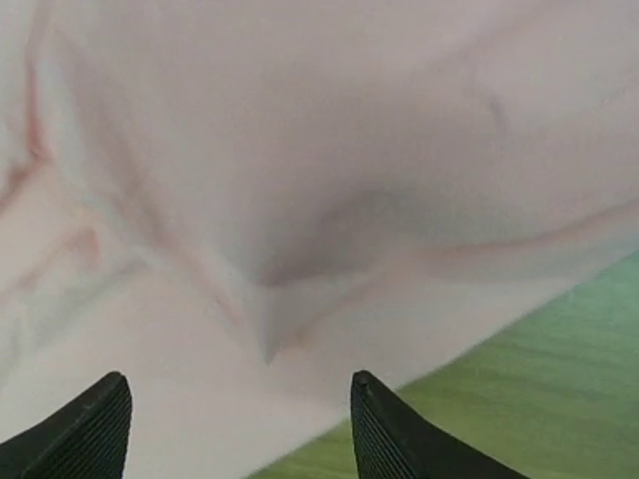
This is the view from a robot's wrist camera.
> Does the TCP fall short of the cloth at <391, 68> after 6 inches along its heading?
No.
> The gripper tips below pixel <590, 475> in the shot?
No.
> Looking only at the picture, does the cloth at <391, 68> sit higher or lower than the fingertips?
Higher.
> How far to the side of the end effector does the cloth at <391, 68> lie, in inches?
1.6 inches right.
